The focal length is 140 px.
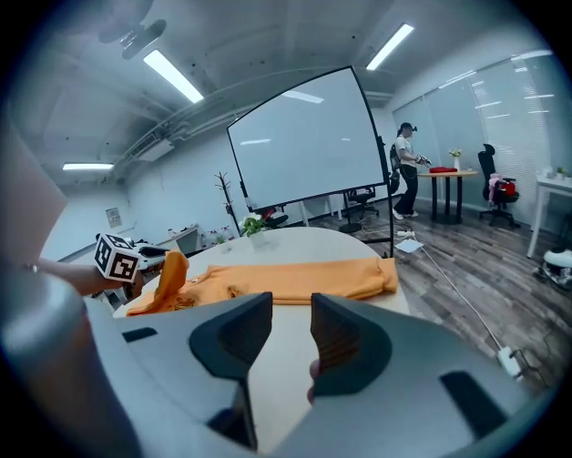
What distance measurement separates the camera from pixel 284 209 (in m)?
3.119

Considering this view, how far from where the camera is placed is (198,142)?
107.84 inches

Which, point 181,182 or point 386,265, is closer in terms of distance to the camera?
point 386,265

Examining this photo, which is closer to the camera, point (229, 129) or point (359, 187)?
point (359, 187)

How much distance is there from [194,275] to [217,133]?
3.555 m

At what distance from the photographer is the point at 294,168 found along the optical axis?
3.336ft

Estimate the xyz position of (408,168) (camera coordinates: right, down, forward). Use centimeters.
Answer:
(196.0, -97.1, 162.7)

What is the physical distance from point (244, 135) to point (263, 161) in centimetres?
32.3

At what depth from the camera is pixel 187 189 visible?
9.893 ft

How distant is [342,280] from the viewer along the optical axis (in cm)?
24.5

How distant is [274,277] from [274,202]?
3.142ft

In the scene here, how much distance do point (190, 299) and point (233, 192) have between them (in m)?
3.057

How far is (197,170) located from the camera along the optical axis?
2908 mm

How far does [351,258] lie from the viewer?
324 millimetres

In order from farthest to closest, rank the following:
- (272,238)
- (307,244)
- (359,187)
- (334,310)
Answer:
(359,187) → (272,238) → (307,244) → (334,310)

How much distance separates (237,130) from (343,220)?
245.0 cm

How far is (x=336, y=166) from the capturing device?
0.876m

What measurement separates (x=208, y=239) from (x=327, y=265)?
357.1 centimetres

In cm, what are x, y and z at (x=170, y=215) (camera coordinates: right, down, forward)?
(-317.0, -36.5, 316.7)

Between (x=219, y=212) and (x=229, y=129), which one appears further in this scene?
(x=219, y=212)

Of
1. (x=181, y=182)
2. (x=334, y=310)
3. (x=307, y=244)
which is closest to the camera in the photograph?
(x=334, y=310)

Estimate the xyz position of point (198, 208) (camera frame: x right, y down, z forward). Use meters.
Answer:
(-2.214, -0.520, 3.128)

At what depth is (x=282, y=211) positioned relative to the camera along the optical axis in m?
2.775
